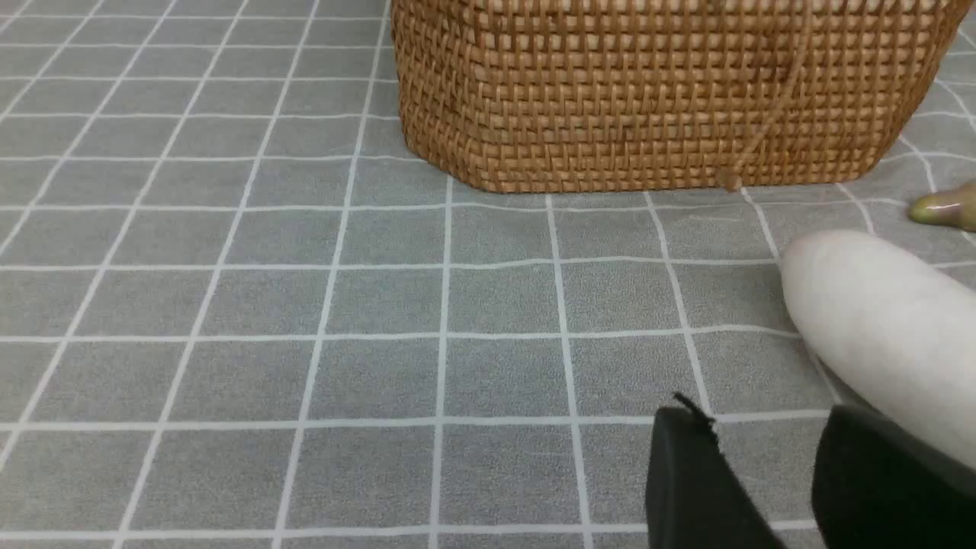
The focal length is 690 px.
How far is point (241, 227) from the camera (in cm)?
30.9
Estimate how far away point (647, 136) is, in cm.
31.3
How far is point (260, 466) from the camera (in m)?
0.23
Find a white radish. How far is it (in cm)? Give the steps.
Pixel: (882, 313)
Edges: (860, 393), (935, 269)
Span in the image = √((935 - 860)² + (393 - 269)²) = 145 px
Physical span ≈ 5.0 cm
Depth = focal length · physical span / span in the image = 690 · 5.0 / 145 = 23.8 cm
